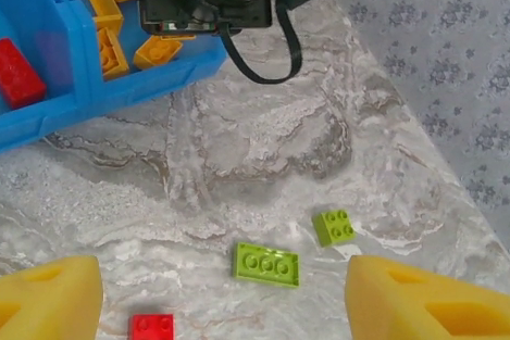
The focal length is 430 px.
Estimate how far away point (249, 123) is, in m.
0.484
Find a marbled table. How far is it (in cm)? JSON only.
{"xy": [190, 173], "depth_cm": 42.3}
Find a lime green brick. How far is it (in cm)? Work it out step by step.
Position in the image: (266, 263)
Edges: (263, 283), (269, 247)
Size in pixels = √((269 − 263)² + (283 − 247)²) = 36 px
Actual size ≈ 3.2 cm
Distance from the camera = focal length × actual size / size in pixels = 430 × 3.2 / 36 = 38.2 cm
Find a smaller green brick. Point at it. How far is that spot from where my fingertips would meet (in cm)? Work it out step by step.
Where the fingertips would meet: pixel (223, 279), depth ≈ 9.3 cm
Smaller green brick: pixel (334, 227), depth ≈ 43.1 cm
Forward = object depth − fingertip depth = 43.1 − 9.3 = 33.8 cm
Right of the fingertips ≈ 11.7 cm
Down from the fingertips ≈ 7.5 cm
Distance = √(forward² + right² + down²) = √(33.8² + 11.7² + 7.5²) = 36.5 cm
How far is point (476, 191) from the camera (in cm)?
62.9
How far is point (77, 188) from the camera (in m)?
0.372
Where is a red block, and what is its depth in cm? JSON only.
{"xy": [11, 72], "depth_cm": 37.8}
